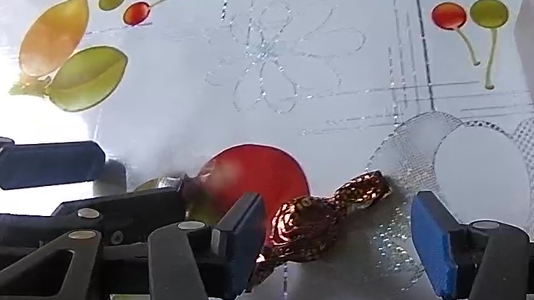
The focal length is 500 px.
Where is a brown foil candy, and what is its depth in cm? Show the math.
Location: (305, 227)
Edges: (303, 196), (326, 249)
Apparent span = √((326 − 303)² + (249 − 196)²) = 58 px
True span ≈ 2.2 cm
Distance = focal length × true span ÷ apparent span = 500 × 2.2 ÷ 58 = 19.0 cm
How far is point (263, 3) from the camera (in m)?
0.259
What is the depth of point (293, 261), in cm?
18.3
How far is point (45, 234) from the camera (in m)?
0.120
